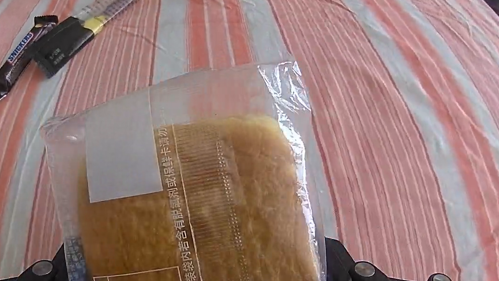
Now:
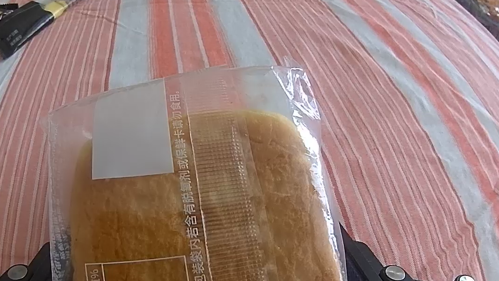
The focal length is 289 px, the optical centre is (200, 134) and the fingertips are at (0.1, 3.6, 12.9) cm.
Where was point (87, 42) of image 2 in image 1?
[128, 66]
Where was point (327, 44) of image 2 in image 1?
[355, 76]
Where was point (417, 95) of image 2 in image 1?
[435, 134]
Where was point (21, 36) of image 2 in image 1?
[64, 54]
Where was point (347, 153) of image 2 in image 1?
[355, 196]
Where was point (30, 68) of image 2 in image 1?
[75, 91]
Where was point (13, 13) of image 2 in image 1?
[54, 30]
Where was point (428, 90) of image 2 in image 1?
[448, 127]
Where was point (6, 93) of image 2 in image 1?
[54, 114]
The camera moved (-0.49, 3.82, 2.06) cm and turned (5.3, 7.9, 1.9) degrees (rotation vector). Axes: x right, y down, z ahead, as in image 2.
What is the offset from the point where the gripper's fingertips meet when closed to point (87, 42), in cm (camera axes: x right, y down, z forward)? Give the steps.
Match in image 1: (128, 66)
Lens distortion: too large to triangulate
Estimated depth ~ 20.5 cm
Right of the camera ~ -8.8 cm
Down from the camera ~ -7.2 cm
Offset = (right, down, depth) - fingertips = (-8.8, -7.2, 20.5) - (0.1, 3.6, 12.9) = (-8.9, -10.8, 7.6) cm
Would closing now pinch that exact spot? no
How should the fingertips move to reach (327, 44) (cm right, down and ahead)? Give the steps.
Match in image 1: (355, 76)
Lens distortion: large, but it mostly cancels out here
Corrected for the turn = (355, 76) rotated by (-5.3, -7.9, -1.9) degrees = (304, 102)
Parallax in y = 102 - 44 = 58 px
Pixels from centre = 102 - 134 = -32 px
Depth = (focal length * move down - pixels from centre * move ahead) / parallax = (289 * 3.82 - (-32) * 2.06) / 58 = (1103.98 - (-65.92)) / 58 = 1169.9 / 58 = 20.2 cm
Right of the camera ~ 9.9 cm
Down from the camera ~ -7.0 cm
Offset = (right, down, depth) - fingertips = (9.9, -7.0, 20.2) - (0.1, 3.6, 12.9) = (9.8, -10.6, 7.3) cm
Would closing now pinch that exact spot? no
